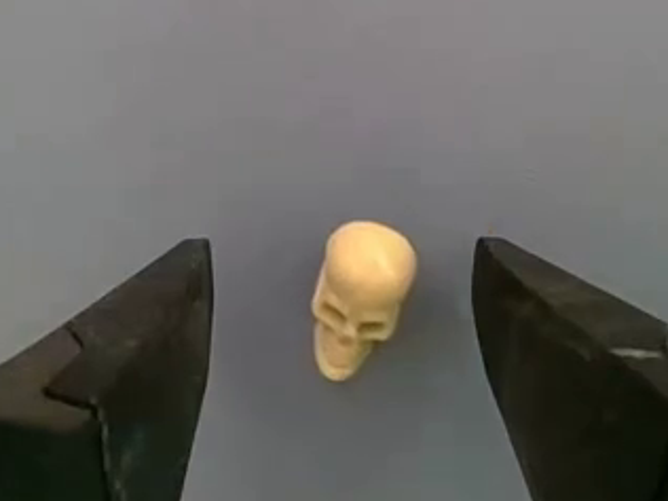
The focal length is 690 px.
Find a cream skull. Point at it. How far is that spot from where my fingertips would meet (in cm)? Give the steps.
Where the fingertips would meet: pixel (348, 276), depth ≈ 10.9 cm
Cream skull: pixel (366, 271), depth ≈ 10.3 cm
Ahead = object depth − fingertip depth = 10.3 − 10.9 = -0.6 cm
Right of the fingertips ≈ 0.2 cm
Down from the fingertips ≈ -0.2 cm
Distance = √(ahead² + right² + down²) = √((-0.6)² + 0.2² + (-0.2)²) = 0.7 cm
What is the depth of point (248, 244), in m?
0.116
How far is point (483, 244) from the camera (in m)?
0.108
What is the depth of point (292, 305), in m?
0.115
